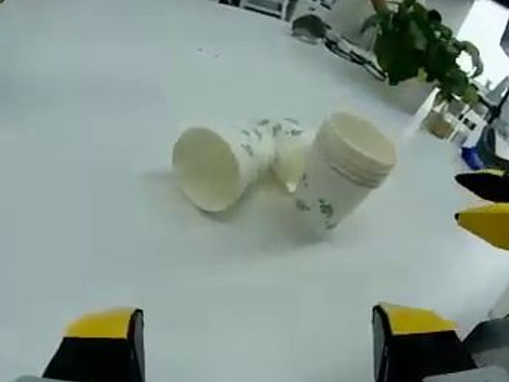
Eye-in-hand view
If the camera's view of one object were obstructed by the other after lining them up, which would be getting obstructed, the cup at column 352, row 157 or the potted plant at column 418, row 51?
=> the potted plant
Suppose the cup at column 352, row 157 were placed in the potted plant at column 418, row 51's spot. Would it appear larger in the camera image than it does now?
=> no
